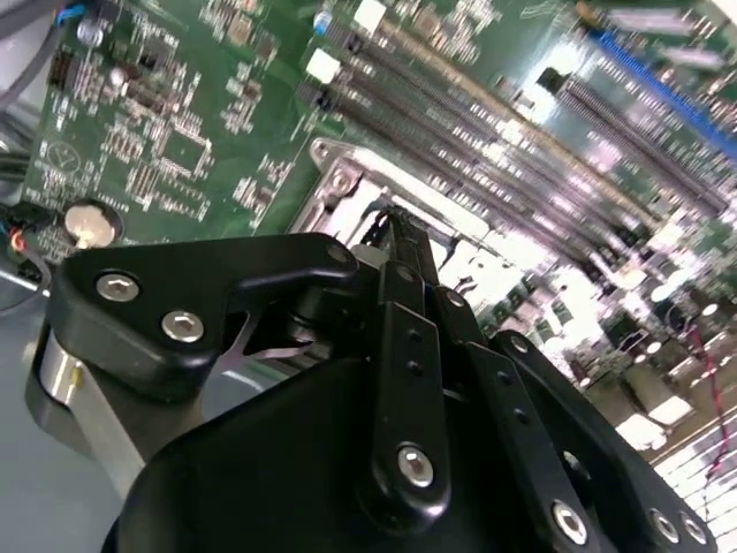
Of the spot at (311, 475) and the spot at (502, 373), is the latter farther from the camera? yes
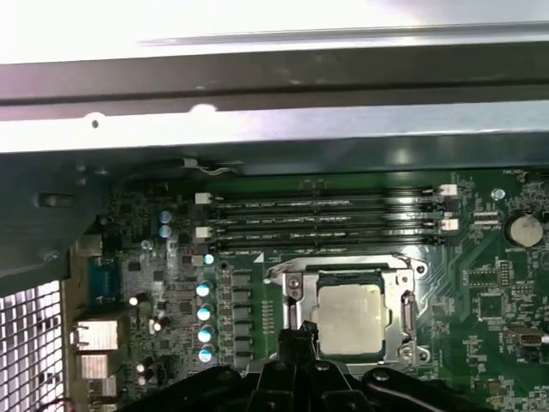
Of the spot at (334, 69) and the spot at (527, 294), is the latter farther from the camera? yes
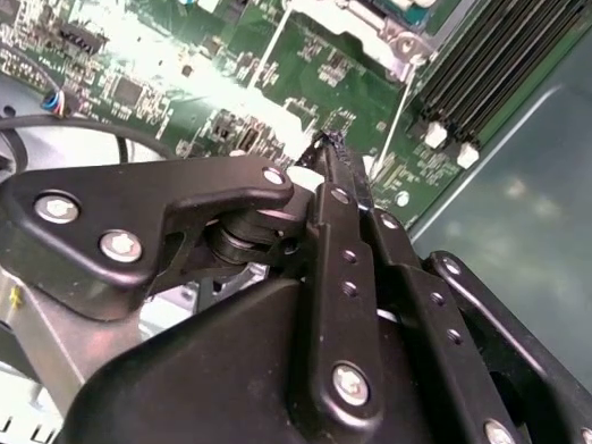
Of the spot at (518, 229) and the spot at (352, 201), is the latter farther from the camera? no
